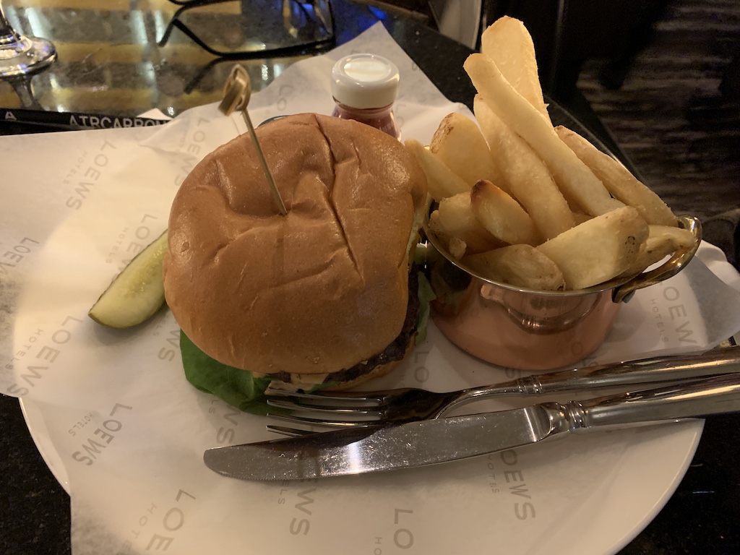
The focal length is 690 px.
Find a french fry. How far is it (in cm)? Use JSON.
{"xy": [540, 137], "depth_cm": 25.2}
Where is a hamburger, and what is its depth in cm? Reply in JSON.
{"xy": [297, 260], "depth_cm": 24.6}
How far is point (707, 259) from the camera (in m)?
0.317
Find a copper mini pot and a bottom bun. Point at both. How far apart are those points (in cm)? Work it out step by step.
Copper mini pot: pixel (531, 311), depth: about 26.9 cm
Bottom bun: pixel (348, 383), depth: about 28.3 cm
Difference in the image plane: about 7.8 cm
Depth difference = 28.3 - 26.9 = 1.4 cm
Distance = sqrt(difference in the image plane^2 + depth difference^2) = sqrt(7.8^2 + 1.4^2) = 7.9 cm
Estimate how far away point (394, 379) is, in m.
0.296
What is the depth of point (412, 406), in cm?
27.6
